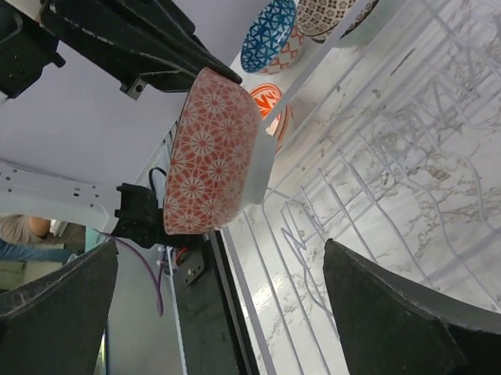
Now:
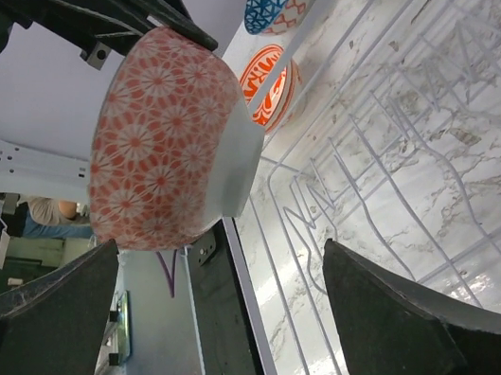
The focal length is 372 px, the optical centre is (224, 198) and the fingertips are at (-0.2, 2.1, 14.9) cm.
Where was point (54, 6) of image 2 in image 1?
[117, 52]
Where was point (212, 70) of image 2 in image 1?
[246, 96]
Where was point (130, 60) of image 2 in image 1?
[194, 88]
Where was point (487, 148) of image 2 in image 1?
[455, 183]
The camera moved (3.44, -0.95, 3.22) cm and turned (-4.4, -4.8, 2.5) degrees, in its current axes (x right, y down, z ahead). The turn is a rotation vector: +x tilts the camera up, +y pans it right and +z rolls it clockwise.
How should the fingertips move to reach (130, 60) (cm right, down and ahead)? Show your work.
Same point in image 1: (194, 88)
Lens distortion: small
With the camera's turn undone = (194, 88) rotated by (4.4, 4.8, -2.5) degrees = (219, 57)
Shift in x = 219 - 130 = 89 px
Pixels from centre = 219 - 224 = -5 px
Depth = (focal length * move right - pixels from centre * move ahead) / shift = (372 * 3.44 - (-5) * 3.22) / 89 = (1279.68 - (-16.1)) / 89 = 1295.78 / 89 = 14.6 cm
Right of the camera = (x - centre x) * depth / focal length = (130 - 224) * 14.6 / 372 = -3.7 cm
Down from the camera = (y - centre y) * depth / focal length = (60 - 198) * 14.6 / 372 = -5.4 cm
From the fingertips = (right, down, depth) - fingertips = (-3.7, -5.4, 14.6) - (-0.2, 2.1, 14.9) = (-3.5, -7.5, -0.3) cm
If I closed now, would that point be between the fingertips? no
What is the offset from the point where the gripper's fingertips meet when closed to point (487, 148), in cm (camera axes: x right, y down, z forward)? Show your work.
Same point in image 1: (455, 183)
Lens distortion: small
With the camera's turn undone = (455, 183) rotated by (4.4, 4.8, -2.5) degrees = (501, 141)
Shift in x = 501 - 487 = 14 px
Pixels from centre = 501 - 224 = 277 px
Depth = (focal length * move right - pixels from centre * move ahead) / shift = (372 * 3.44 - 277 * 3.22) / 14 = (1279.68 - 891.94) / 14 = 387.74 / 14 = 27.7 cm
Right of the camera ~ 19.8 cm
Down from the camera ~ -3.8 cm
From the fingertips = (right, down, depth) - fingertips = (19.8, -3.8, 27.7) - (-0.2, 2.1, 14.9) = (20.0, -5.9, 12.8) cm
If I closed now, would that point be between the fingertips? no
